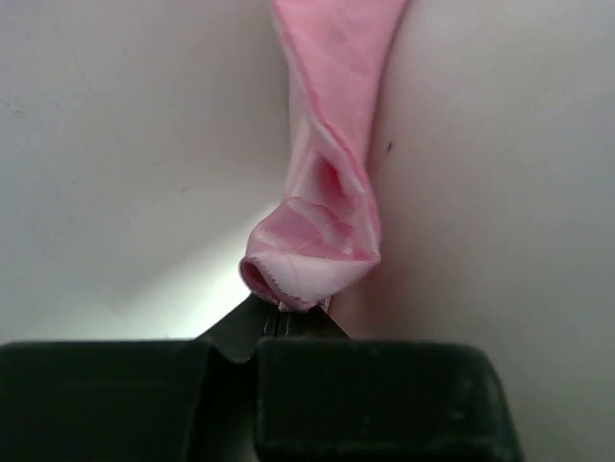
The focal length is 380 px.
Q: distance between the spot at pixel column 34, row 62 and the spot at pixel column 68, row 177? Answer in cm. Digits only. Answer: 7.2
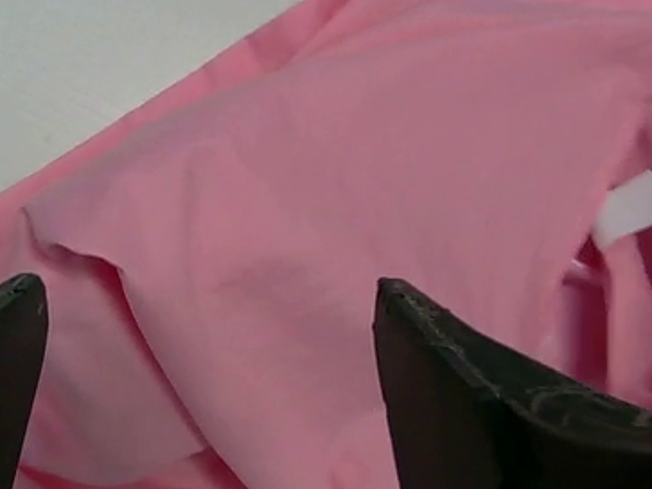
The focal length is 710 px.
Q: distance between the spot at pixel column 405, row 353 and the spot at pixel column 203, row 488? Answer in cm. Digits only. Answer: 22.5
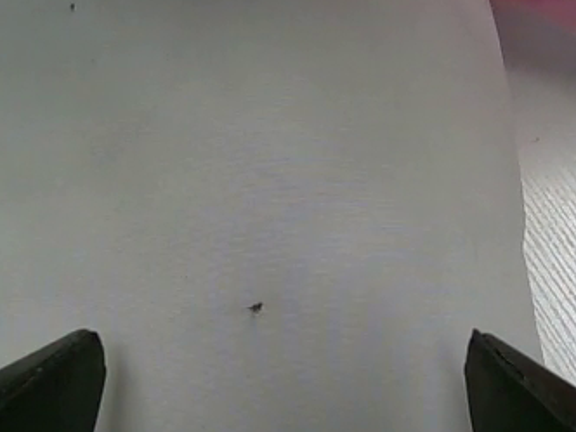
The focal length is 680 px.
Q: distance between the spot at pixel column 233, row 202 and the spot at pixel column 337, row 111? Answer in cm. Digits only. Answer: 3.8
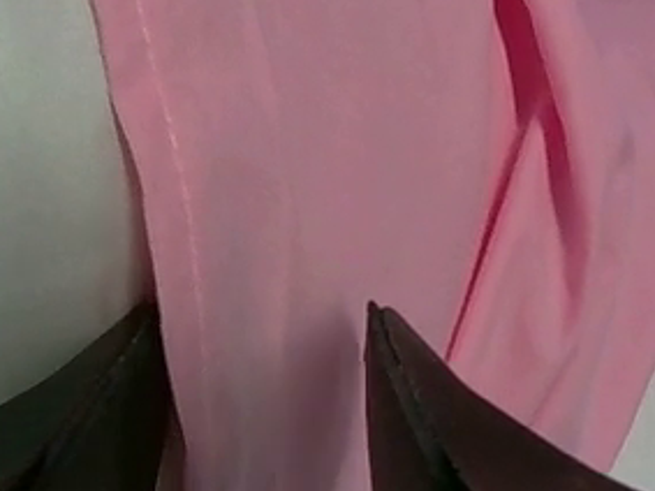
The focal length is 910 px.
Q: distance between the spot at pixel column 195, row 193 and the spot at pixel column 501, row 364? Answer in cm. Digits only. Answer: 11.0
